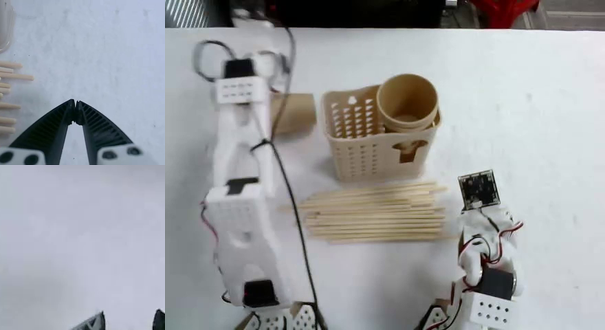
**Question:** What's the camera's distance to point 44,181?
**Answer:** Approx. 26.3 cm.

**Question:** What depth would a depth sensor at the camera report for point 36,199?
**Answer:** Approx. 25.7 cm.

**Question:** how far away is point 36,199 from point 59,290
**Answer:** Approx. 7.8 cm.

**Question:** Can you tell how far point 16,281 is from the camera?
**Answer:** Approx. 23.3 cm.

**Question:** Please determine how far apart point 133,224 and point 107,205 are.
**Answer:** Approx. 2.6 cm.

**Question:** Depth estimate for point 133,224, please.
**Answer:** Approx. 23.5 cm.

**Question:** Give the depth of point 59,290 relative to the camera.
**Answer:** Approx. 22.5 cm.

